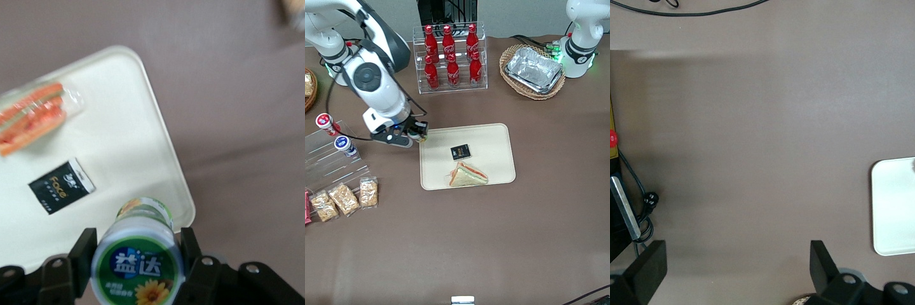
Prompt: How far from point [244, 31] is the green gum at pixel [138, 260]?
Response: ~292 millimeters

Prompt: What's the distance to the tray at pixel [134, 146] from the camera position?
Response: ~343 millimeters

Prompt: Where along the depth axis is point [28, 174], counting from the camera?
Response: ~367 millimeters

